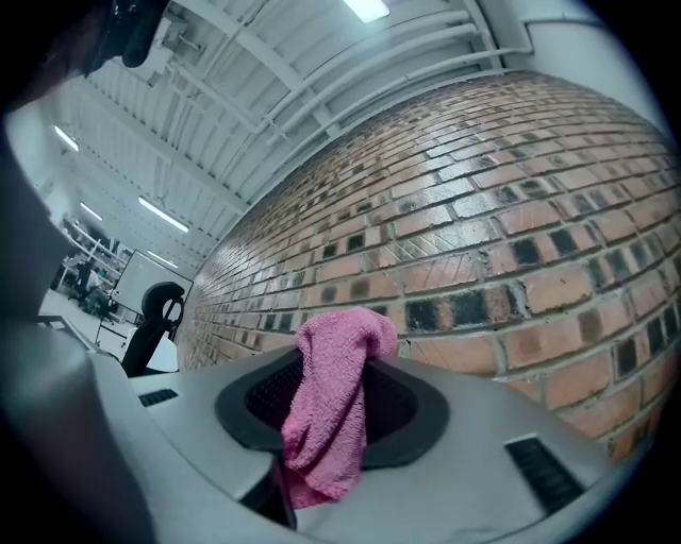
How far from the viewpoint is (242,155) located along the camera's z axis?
1531mm

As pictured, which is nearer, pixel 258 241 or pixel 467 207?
pixel 467 207

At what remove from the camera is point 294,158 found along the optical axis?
1.363 metres

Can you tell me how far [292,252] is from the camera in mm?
534

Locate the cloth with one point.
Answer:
[330,425]

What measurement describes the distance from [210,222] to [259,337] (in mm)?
3105

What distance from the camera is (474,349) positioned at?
0.502 feet

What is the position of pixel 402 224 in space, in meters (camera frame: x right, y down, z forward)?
(0.137, -0.092, 0.313)

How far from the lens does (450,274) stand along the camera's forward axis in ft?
0.704

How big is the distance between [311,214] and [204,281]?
187.3cm

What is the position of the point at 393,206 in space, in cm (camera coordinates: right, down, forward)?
(13.2, -14.7, 35.2)

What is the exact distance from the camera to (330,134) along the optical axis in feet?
3.923

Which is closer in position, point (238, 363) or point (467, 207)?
point (238, 363)

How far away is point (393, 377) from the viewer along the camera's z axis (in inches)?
2.60

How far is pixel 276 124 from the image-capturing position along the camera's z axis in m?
1.102

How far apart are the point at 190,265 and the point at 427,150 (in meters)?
5.413

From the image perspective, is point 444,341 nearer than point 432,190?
Yes

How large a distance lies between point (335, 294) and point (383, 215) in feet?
0.705
